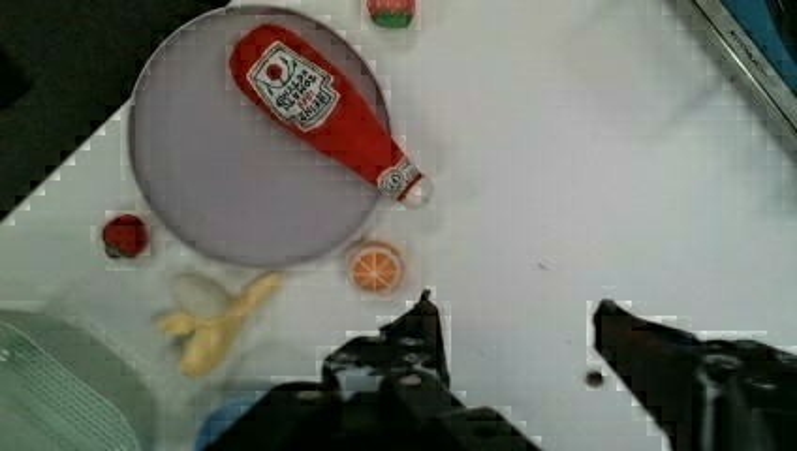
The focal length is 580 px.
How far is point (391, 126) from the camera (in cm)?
54.8
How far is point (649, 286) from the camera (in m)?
0.559
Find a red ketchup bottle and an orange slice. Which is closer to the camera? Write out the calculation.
Red ketchup bottle: at (288, 79), depth ≈ 48.6 cm
Orange slice: at (376, 262), depth ≈ 54.6 cm
Comparison: 48.6 < 54.6
Answer: red ketchup bottle
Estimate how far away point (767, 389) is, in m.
0.108
